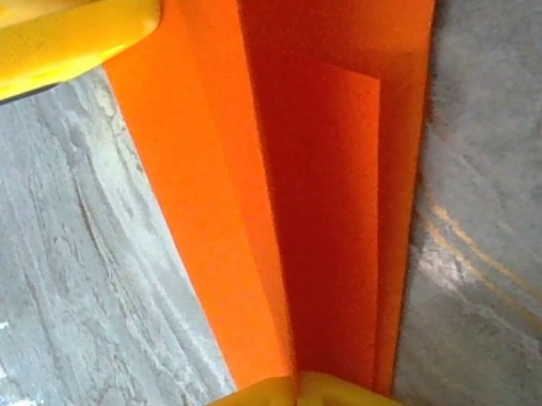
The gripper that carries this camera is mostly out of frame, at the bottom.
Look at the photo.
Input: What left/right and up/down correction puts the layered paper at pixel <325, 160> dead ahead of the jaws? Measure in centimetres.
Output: For a straight-on approach to the layered paper at pixel <325, 160>, shift the end effector 0.4 cm to the right and 4.1 cm up.
